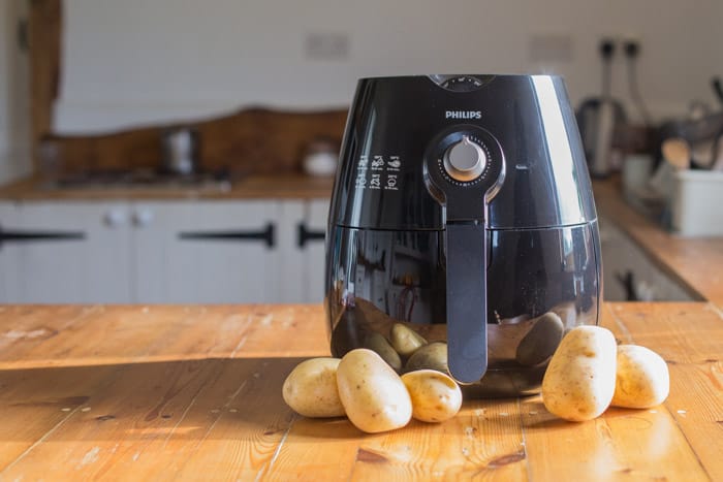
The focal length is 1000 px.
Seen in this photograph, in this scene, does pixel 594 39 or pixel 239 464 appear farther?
pixel 594 39

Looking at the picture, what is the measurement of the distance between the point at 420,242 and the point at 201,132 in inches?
116

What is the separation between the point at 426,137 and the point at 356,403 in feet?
0.71

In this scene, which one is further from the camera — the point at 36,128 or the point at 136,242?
the point at 36,128

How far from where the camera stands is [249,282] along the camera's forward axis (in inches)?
121

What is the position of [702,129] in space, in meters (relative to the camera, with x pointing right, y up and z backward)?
(0.75, 0.24, -2.21)

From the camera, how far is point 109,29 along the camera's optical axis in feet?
12.0

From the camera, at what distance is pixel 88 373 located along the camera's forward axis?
88cm

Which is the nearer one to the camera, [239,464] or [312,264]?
[239,464]

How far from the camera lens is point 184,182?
3211mm

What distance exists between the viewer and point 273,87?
3.66 metres

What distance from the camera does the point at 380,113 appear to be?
801 millimetres

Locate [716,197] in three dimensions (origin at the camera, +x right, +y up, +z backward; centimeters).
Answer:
(72, 9, -205)

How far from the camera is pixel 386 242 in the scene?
79cm

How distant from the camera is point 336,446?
2.28 ft

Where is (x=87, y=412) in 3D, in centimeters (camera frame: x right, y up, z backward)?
(-21, -13, -77)

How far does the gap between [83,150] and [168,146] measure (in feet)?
1.27

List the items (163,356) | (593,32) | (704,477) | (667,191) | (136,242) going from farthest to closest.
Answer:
1. (593,32)
2. (136,242)
3. (667,191)
4. (163,356)
5. (704,477)

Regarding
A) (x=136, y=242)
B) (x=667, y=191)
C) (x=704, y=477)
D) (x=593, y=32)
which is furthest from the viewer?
(x=593, y=32)

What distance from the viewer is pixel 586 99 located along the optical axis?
11.3ft

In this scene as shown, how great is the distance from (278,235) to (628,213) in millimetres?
1074

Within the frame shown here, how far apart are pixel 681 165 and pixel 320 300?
4.45 ft

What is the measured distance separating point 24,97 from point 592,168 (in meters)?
2.09
